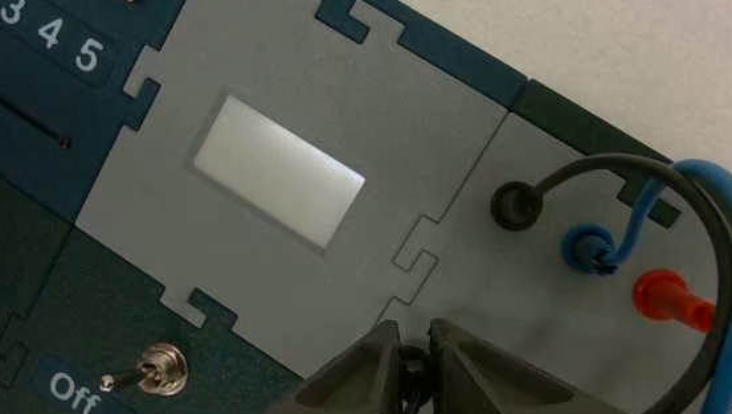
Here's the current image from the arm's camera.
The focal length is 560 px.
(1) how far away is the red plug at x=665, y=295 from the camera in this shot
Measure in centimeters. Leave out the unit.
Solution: 14.4
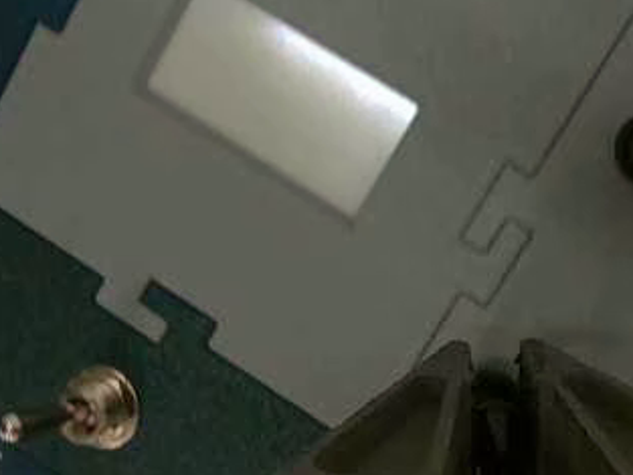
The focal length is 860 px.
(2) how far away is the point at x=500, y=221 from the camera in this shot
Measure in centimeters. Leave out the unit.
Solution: 15.6
